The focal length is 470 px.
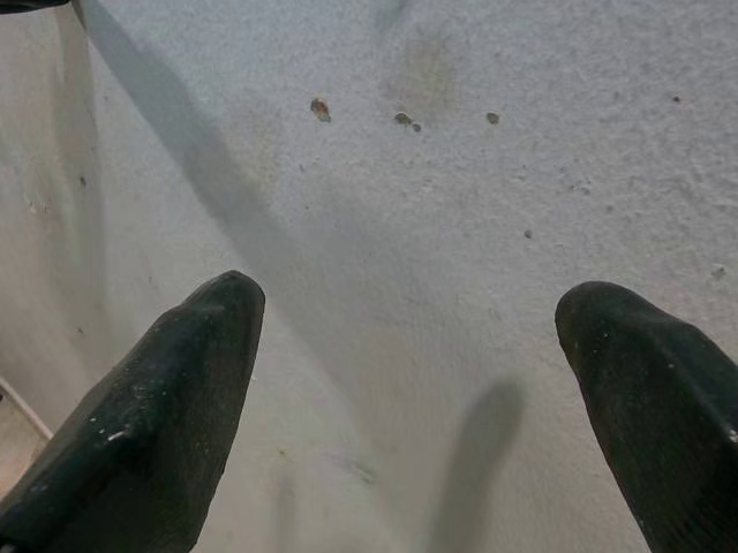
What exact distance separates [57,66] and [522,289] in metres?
0.295

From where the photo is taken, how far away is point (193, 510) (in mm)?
68

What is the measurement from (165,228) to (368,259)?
0.497ft

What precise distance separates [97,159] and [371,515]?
0.880 feet

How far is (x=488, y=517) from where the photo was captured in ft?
0.626

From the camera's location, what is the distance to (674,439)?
0.066 metres

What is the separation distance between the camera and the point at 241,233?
220mm

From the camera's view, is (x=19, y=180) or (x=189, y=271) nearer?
(x=189, y=271)

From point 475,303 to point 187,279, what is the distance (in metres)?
0.189

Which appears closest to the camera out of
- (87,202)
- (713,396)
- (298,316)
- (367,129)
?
(713,396)

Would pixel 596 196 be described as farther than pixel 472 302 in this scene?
No

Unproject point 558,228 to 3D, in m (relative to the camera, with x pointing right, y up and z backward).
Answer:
(0.051, 0.012, -0.123)

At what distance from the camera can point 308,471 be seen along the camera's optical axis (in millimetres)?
281

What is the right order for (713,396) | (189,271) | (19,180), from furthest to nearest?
1. (19,180)
2. (189,271)
3. (713,396)

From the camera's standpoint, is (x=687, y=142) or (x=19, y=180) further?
(x=19, y=180)

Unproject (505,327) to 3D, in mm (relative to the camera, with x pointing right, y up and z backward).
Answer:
(44, -18, -147)

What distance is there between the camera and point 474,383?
6.51 inches

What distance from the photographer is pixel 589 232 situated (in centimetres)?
11.9

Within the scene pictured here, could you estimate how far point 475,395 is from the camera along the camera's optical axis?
0.167m

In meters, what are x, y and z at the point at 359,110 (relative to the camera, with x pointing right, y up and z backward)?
(-0.002, 0.052, -0.149)

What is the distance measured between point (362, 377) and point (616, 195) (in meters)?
0.131

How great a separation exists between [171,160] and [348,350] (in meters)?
0.131

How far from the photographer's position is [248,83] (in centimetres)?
17.7
